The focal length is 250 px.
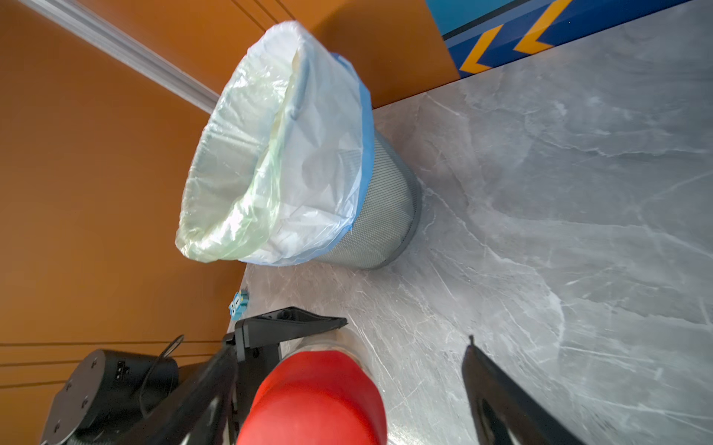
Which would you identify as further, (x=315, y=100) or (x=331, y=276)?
(x=331, y=276)

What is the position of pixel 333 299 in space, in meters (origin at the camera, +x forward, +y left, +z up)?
(0.493, 0.030, -0.150)

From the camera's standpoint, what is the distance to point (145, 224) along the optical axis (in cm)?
63.3

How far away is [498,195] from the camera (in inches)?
13.68

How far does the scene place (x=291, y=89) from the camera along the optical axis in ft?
0.679

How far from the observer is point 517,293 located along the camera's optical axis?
30.0 centimetres

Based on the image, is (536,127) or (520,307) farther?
(536,127)

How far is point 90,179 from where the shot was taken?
0.564m

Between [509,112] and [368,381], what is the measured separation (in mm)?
401

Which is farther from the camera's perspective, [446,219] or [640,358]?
[446,219]

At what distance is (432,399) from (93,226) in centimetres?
76.1

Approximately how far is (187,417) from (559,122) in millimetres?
441

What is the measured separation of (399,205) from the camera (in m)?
0.368

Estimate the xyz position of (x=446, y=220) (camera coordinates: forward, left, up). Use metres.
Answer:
(0.387, -0.151, -0.004)

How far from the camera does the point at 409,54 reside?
0.448 m

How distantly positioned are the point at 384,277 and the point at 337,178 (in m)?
0.230

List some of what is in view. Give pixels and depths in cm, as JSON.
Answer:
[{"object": "bag-lined bin", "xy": [294, 154], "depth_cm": 21.0}, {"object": "lid", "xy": [316, 397], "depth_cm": 10.5}]

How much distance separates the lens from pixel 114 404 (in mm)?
183
